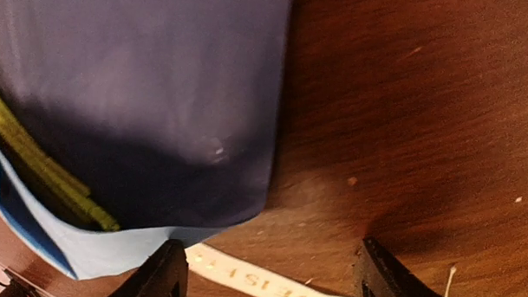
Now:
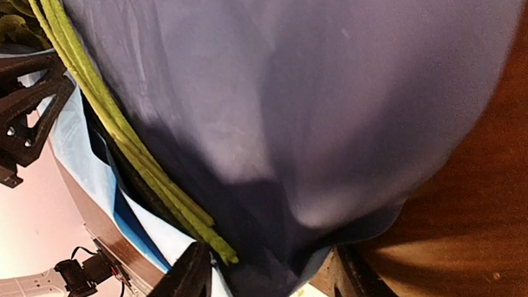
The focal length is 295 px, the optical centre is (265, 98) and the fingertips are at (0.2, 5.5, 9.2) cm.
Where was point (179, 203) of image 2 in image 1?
[58, 178]
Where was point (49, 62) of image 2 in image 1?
out of view
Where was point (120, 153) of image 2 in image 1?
[1, 137]
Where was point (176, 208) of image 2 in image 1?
[56, 185]
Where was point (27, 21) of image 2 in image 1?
out of view
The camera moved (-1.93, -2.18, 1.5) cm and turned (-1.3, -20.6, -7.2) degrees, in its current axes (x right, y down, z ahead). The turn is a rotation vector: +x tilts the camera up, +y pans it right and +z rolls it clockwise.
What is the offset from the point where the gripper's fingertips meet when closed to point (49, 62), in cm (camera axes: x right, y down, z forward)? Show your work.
Same point in image 1: out of view, so can't triangulate
Estimated depth ≈ 19.4 cm
Right of the camera ≈ -17.5 cm
Down from the camera ≈ -2.9 cm
Offset = (right, down, depth) - fingertips = (-17.5, -2.9, 19.4) - (0.2, 5.5, 9.2) = (-17.7, -8.4, 10.2) cm
Is that point where the fingertips would close? no
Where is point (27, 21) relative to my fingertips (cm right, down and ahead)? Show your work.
Same point in image 1: out of view, so can't triangulate
Estimated depth ≈ 19.7 cm
Right of the camera ≈ -21.3 cm
Down from the camera ≈ -7.0 cm
Offset = (right, down, depth) - fingertips = (-21.3, -7.0, 19.7) - (0.2, 5.5, 9.2) = (-21.5, -12.5, 10.5) cm
Is that point where the fingertips would close? no
